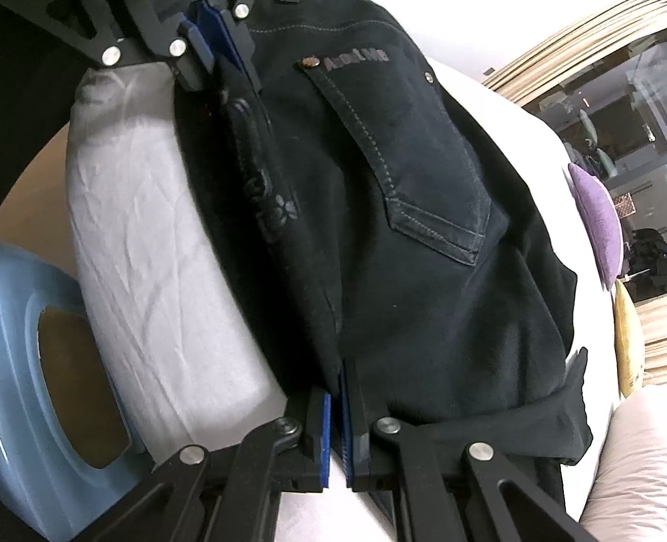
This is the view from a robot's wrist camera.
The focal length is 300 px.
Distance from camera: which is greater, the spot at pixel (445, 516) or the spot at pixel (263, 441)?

The spot at pixel (263, 441)

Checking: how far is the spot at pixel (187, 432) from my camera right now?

9.2 cm

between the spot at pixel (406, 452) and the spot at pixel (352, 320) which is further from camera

The spot at pixel (352, 320)

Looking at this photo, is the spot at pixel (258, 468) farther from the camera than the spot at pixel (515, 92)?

No

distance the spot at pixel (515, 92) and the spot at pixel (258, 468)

216.0 cm

